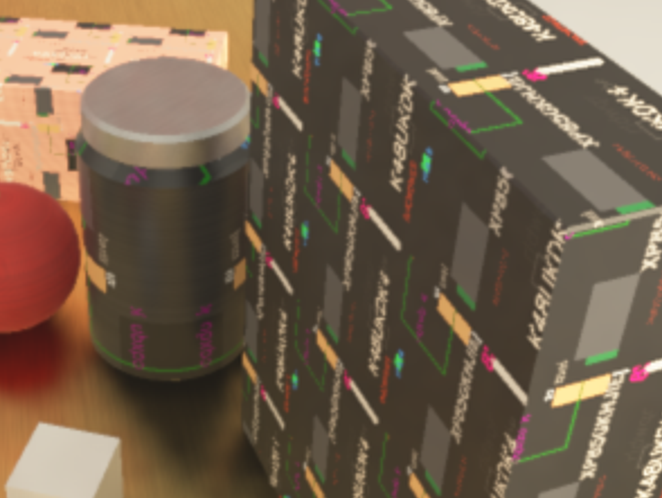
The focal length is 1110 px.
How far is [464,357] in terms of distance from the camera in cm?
26.8

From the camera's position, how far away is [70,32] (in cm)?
59.0

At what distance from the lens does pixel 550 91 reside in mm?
264

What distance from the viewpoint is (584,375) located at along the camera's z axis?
0.817 feet

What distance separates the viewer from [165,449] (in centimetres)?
44.7

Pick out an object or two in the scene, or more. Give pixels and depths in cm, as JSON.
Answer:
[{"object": "block", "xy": [66, 492], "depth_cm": 38.5}, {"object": "box", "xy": [473, 321], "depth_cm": 26.0}, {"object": "jar", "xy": [165, 215], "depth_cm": 41.9}]

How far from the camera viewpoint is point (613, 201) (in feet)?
0.75

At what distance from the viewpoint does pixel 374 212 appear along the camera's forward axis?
11.71 inches
